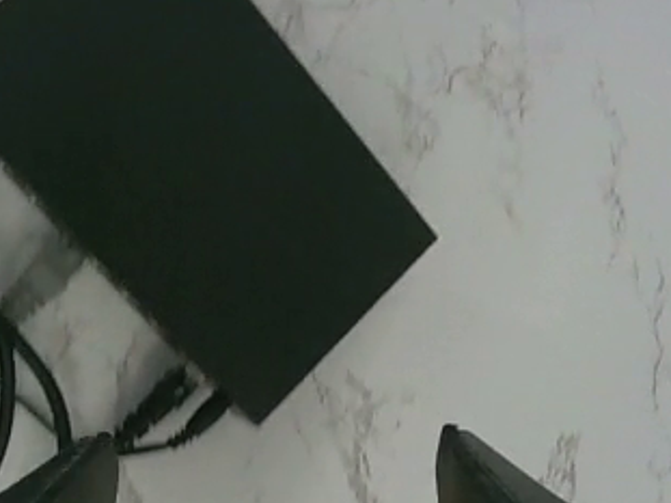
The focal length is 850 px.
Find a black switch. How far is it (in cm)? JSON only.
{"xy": [173, 139], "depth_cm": 27.9}
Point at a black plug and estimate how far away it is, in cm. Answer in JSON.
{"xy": [158, 400], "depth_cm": 29.6}
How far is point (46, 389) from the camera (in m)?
0.284
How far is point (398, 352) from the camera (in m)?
0.344
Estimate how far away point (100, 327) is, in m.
0.301
